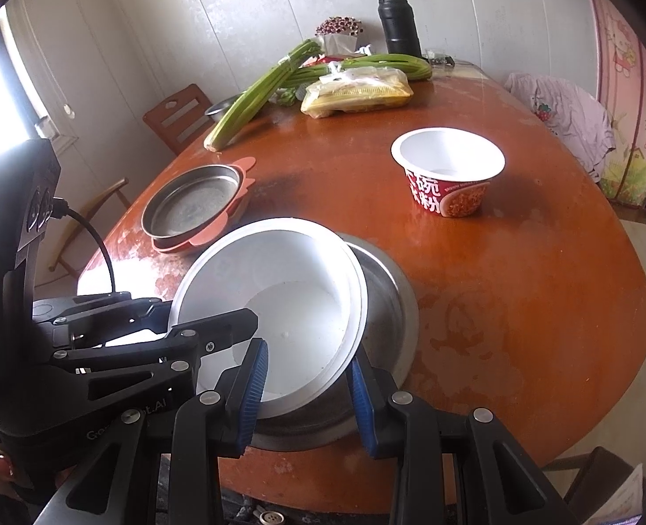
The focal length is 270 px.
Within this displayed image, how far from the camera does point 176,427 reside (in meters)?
0.06

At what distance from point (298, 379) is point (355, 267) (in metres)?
0.07

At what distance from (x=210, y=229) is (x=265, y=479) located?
222mm

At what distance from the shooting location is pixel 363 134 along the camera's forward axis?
39.1 cm

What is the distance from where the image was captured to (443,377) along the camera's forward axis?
14.9 centimetres

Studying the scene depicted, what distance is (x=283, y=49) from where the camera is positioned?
96.1cm

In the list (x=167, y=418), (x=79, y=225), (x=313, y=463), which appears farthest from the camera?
(x=79, y=225)

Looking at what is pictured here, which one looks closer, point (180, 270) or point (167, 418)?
point (167, 418)

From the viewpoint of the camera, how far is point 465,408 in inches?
5.17

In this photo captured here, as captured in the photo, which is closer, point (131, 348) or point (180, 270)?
point (131, 348)

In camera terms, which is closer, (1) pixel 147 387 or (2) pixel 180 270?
(1) pixel 147 387

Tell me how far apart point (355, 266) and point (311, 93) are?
439 millimetres

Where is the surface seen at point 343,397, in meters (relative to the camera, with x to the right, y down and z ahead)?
(0.010, 0.063, 0.116)

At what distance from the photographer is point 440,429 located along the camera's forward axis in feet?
0.21

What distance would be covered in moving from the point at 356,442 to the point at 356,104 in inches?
19.66

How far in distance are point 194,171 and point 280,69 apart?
0.37 m

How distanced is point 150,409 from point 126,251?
0.39m

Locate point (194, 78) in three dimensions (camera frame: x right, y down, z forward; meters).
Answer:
(-0.661, -0.996, 1.085)

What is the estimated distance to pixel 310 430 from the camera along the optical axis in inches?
4.16

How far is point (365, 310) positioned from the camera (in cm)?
11.0

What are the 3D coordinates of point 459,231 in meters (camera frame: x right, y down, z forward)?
(0.123, -0.029, 0.222)

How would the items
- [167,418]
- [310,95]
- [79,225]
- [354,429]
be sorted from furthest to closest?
1. [79,225]
2. [310,95]
3. [354,429]
4. [167,418]

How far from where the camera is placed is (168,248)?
26.4 centimetres
